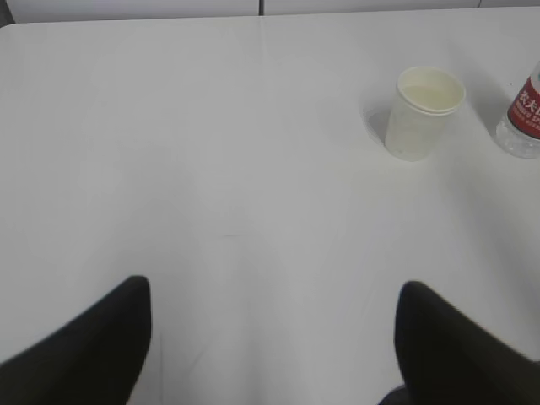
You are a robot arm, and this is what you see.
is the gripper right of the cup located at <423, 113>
Nope

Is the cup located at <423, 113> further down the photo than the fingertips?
Nope

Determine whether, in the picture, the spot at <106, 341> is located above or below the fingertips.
Below

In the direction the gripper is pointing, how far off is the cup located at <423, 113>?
32 cm

